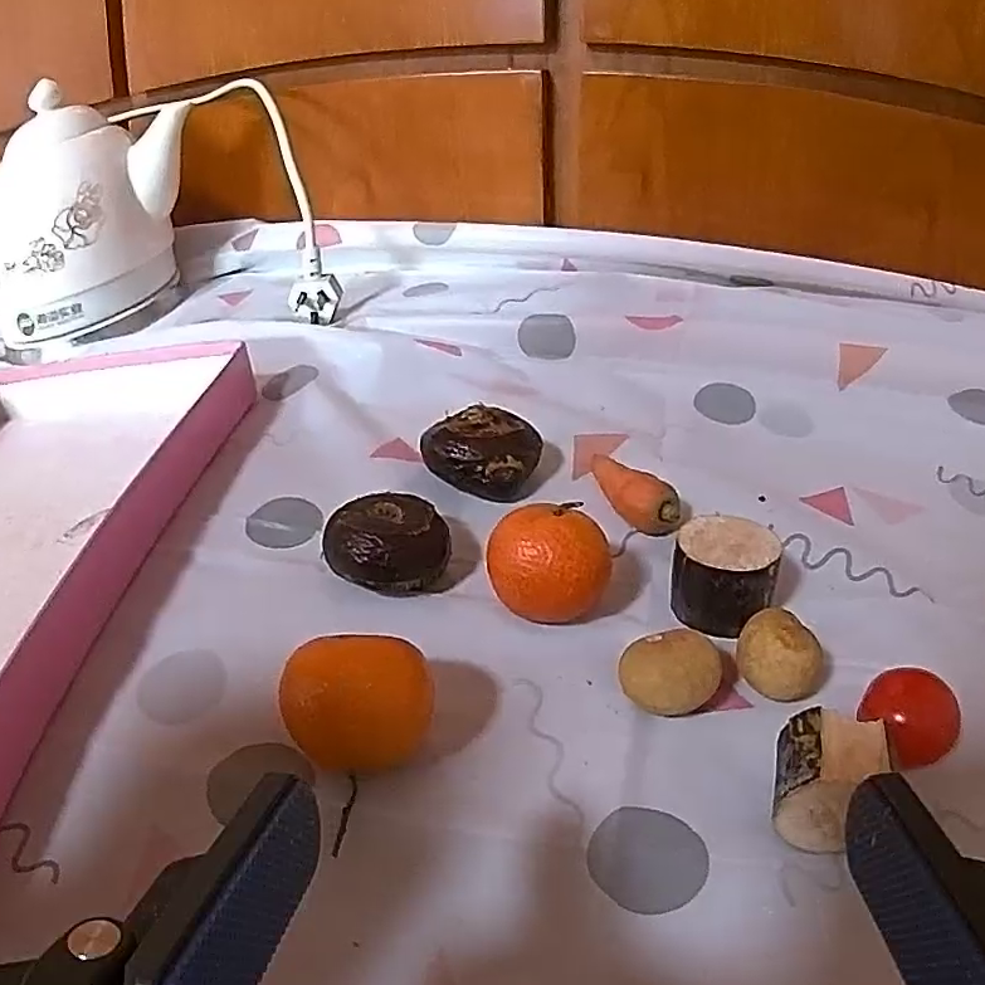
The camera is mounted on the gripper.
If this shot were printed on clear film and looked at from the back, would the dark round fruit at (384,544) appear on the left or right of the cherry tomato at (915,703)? Right.
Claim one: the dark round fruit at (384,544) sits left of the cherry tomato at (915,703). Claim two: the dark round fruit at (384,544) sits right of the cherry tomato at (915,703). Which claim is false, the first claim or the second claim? The second claim.
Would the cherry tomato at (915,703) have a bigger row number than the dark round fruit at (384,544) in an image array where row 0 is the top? Yes.
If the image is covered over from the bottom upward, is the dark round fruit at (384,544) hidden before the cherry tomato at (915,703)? No.
